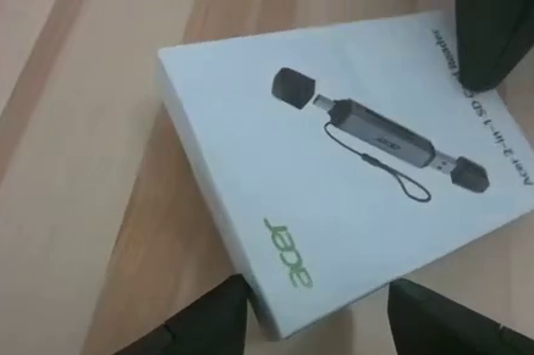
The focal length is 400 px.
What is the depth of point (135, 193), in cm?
12.5
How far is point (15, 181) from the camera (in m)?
0.117
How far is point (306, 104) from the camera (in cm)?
12.3
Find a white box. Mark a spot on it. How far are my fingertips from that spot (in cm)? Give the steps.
Where the fingertips would meet: pixel (320, 287), depth ≈ 10.9 cm
White box: pixel (328, 233), depth ≈ 11.1 cm
Ahead = object depth − fingertip depth = 11.1 − 10.9 = 0.2 cm
Right of the fingertips ≈ 0.2 cm
Down from the fingertips ≈ -1.5 cm
Total distance = √(ahead² + right² + down²) = √(0.2² + 0.2² + (-1.5)²) = 1.5 cm
